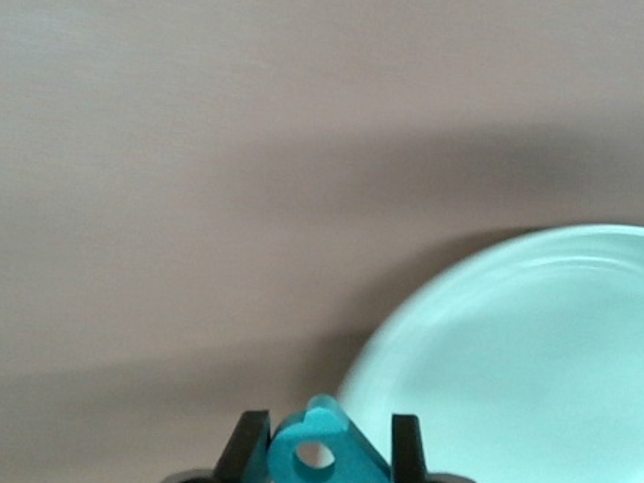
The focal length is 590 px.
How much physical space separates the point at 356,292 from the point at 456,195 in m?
0.054

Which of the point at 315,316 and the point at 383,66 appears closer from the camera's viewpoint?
the point at 383,66

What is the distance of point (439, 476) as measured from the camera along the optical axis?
127 mm

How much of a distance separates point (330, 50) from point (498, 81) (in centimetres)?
6.3

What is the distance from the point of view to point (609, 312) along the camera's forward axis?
0.749 ft

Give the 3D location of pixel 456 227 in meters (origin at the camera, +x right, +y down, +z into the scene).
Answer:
(0.052, -0.006, 0.225)

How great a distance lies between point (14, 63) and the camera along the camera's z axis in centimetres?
20.8

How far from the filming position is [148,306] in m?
0.230

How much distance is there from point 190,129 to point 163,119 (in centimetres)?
1.0

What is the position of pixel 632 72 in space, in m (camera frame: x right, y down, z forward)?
(0.118, -0.064, 0.213)

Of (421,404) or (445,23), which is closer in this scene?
(445,23)

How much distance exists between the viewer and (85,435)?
0.797 ft

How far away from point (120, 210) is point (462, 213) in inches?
5.02

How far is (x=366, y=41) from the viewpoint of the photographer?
0.684ft

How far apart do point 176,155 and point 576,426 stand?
19.6cm

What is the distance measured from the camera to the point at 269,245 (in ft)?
0.739

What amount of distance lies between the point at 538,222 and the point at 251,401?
5.33 inches

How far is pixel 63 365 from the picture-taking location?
23.5 centimetres

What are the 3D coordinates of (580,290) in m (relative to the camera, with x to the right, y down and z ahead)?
(0.102, 0.020, 0.225)

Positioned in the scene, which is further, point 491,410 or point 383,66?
point 491,410

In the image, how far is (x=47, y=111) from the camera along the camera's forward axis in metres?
0.212
